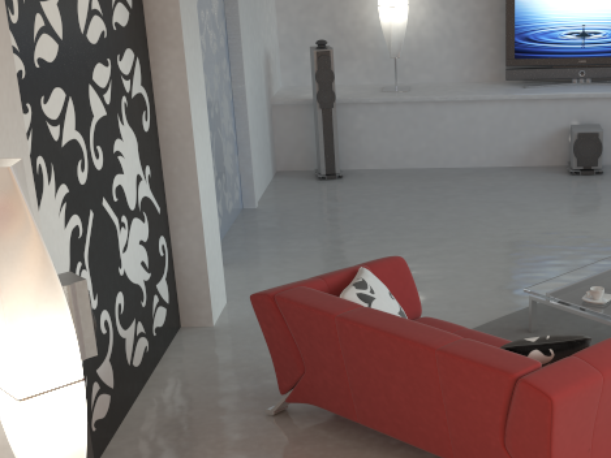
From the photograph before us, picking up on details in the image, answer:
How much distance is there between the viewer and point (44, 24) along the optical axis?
5.06 meters

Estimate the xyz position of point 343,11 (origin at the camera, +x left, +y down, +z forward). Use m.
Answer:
(-0.35, -1.96, 10.66)

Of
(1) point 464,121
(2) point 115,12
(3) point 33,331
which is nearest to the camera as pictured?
(3) point 33,331

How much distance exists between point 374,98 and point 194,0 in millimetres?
3583

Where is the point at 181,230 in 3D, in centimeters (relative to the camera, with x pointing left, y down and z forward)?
(72, 2, 689)

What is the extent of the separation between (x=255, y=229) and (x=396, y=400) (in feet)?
13.2

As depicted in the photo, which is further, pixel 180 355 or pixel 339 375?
pixel 180 355

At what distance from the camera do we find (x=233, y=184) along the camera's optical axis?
9.16 metres

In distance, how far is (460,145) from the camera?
33.7 feet

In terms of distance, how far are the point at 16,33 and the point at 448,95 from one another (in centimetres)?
588

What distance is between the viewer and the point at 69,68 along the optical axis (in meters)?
5.34

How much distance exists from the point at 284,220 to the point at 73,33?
386 cm

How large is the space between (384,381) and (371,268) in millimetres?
935

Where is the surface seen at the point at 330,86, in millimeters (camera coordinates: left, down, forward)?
(-218, -1198, 9934)

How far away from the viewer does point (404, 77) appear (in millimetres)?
10763

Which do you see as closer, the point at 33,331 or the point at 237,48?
the point at 33,331

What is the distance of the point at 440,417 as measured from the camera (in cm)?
482

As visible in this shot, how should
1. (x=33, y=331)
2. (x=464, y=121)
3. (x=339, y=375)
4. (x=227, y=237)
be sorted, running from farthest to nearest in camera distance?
1. (x=464, y=121)
2. (x=227, y=237)
3. (x=339, y=375)
4. (x=33, y=331)

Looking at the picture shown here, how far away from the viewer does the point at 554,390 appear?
169 inches

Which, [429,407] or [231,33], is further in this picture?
[231,33]

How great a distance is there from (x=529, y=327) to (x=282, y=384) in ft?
5.58

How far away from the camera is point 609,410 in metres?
4.61

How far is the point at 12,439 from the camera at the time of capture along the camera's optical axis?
3880mm
